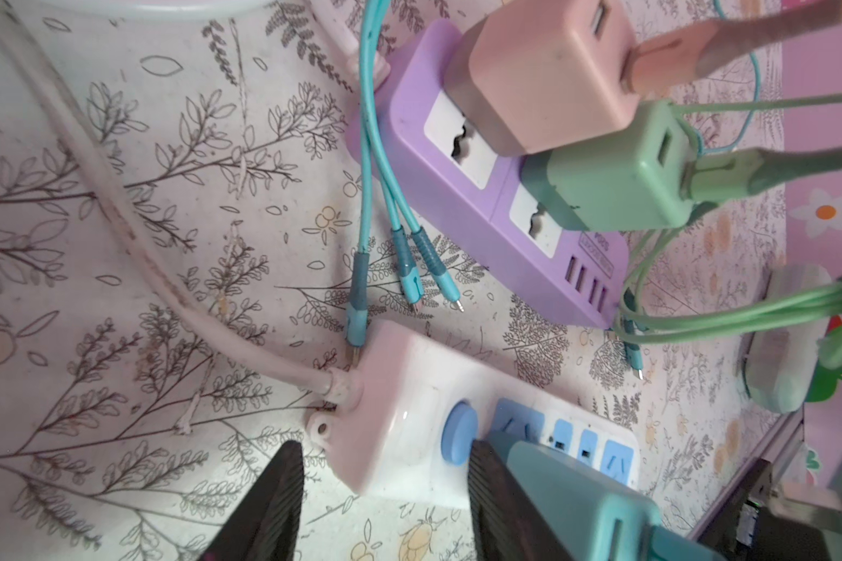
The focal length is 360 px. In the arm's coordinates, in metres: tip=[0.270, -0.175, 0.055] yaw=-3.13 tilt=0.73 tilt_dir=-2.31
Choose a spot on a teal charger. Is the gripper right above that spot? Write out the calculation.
Teal charger: pixel (569, 502)
Where the gripper would land: (333, 420)
Error right in the picture ≈ 0.056 m
Error up in the picture ≈ -0.019 m
Picture right, in the arm's axes = (cos(yaw), sin(yaw)) = (cos(-3.13), sin(-3.13)) = (-1.000, -0.012)
Picture up, in the arm's axes = (-sin(yaw), cos(yaw)) = (0.012, -1.000)
Move = error right × picture right + error up × picture up = 0.056 × (-1.000, -0.012) + (-0.019) × (0.012, -1.000) = (-0.056, 0.018) m
New position = tip + move = (0.270, -0.175) + (-0.056, 0.018) = (0.214, -0.157) m
Length of the move = √((-0.056)² + 0.018²) = 0.059 m
Lined up (within 0.02 m)? 0.059 ≥ 0.02, so no
